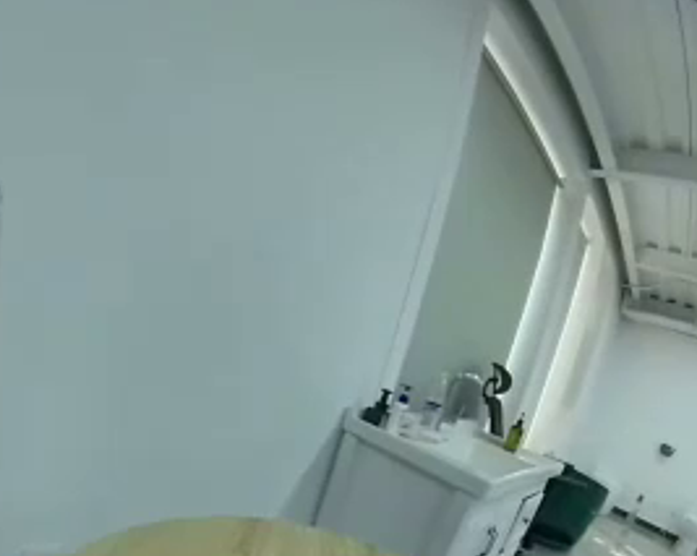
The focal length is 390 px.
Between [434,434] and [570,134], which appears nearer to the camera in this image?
[434,434]

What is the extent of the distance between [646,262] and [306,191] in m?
4.344

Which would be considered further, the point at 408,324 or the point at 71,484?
the point at 408,324

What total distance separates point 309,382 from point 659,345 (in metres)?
5.201

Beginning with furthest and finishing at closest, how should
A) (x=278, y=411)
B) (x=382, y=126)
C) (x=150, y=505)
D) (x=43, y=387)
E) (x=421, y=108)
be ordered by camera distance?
(x=421, y=108)
(x=382, y=126)
(x=278, y=411)
(x=150, y=505)
(x=43, y=387)

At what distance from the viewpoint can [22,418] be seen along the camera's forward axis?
0.543m

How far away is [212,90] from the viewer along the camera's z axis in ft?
2.665

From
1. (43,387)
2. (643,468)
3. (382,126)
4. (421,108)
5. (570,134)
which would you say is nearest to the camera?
(43,387)

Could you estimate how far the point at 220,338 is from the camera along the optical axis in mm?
852

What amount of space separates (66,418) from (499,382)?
82.58 inches

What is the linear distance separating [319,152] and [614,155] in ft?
8.160

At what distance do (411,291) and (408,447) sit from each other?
54.0cm

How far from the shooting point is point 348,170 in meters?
1.102

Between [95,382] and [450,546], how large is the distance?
0.928 metres

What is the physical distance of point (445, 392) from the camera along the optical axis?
1.484 m

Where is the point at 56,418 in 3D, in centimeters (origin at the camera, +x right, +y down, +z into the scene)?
(-54.9, 22.7, 58.9)

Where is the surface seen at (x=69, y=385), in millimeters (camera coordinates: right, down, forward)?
(-518, 166, 612)

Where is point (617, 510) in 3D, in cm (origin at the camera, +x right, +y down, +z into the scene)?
(352.6, 258.5, 396.0)

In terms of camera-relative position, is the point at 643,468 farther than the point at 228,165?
Yes

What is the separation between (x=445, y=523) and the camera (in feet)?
2.861

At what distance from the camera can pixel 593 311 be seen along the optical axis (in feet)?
12.482

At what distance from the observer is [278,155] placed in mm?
938

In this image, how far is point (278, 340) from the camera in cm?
97.0
